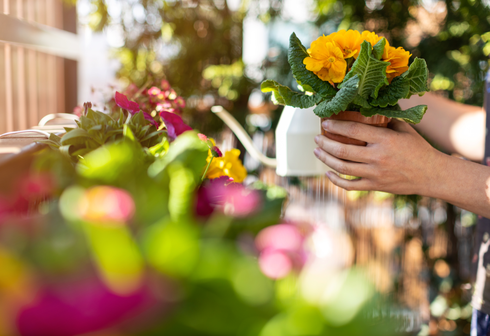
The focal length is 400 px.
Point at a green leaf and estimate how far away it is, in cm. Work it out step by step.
Location: (397, 114)
Edge pixels: (360, 112), (424, 113)
Apparent size = sqrt((424 - 360)**2 + (113 - 112)**2) = 64 px
Physical size ~ 8.2 cm
Distance = focal length * physical size / apparent size = 400 * 8.2 / 64 = 51.2 cm
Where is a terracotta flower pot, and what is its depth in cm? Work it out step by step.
Location: (357, 119)
Edge pixels: (321, 131), (391, 118)
Apparent size = sqrt((391 - 321)**2 + (131 - 118)**2) = 71 px
Physical size ~ 9.8 cm
Distance = focal length * physical size / apparent size = 400 * 9.8 / 71 = 55.2 cm
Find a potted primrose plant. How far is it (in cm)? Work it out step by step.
Location: (352, 80)
Edge pixels: (264, 81), (427, 87)
Apparent size = sqrt((427 - 264)**2 + (87 - 81)**2) = 163 px
Physical size ~ 20.7 cm
Distance = focal length * physical size / apparent size = 400 * 20.7 / 163 = 50.8 cm
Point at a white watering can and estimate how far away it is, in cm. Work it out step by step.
Location: (286, 141)
Edge pixels: (211, 110), (333, 170)
Apparent size = sqrt((333 - 211)**2 + (170 - 110)**2) = 136 px
Physical size ~ 20.7 cm
Distance = focal length * physical size / apparent size = 400 * 20.7 / 136 = 60.9 cm
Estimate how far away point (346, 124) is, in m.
0.555
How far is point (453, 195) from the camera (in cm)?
62.7
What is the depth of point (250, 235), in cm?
29.7
